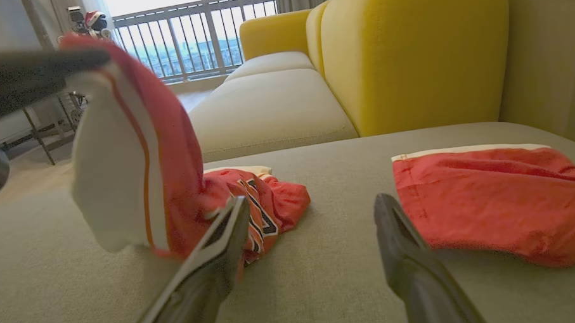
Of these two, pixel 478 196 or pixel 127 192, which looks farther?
pixel 478 196

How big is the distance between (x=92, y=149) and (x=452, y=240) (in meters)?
0.268

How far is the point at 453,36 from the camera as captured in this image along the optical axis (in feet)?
2.034

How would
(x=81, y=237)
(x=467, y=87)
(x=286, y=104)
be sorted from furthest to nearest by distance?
(x=286, y=104) → (x=467, y=87) → (x=81, y=237)

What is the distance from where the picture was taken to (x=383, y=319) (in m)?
0.227

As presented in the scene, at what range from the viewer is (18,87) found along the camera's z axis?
14.8 cm

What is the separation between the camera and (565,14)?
19.41 inches

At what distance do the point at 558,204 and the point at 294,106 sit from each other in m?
0.737

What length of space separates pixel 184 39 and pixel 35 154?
7.334ft

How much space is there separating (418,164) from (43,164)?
2524 mm

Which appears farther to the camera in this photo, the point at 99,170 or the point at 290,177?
the point at 290,177

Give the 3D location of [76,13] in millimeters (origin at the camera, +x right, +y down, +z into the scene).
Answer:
(-1743, -1224, 2702)

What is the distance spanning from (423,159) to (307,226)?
14.6cm

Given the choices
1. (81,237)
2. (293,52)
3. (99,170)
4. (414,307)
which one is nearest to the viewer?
(414,307)

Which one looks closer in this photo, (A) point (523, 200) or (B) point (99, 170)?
(B) point (99, 170)

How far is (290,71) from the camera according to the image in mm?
1592

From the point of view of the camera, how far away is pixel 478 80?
2.135 feet

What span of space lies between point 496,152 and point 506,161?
25 millimetres

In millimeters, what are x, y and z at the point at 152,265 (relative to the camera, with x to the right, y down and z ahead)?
(-137, 106, 321)

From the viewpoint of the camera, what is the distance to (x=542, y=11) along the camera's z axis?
535 millimetres

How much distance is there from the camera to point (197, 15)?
3.919m

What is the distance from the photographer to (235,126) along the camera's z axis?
0.823 metres

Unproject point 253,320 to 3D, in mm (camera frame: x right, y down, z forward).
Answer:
(-27, 128, 246)
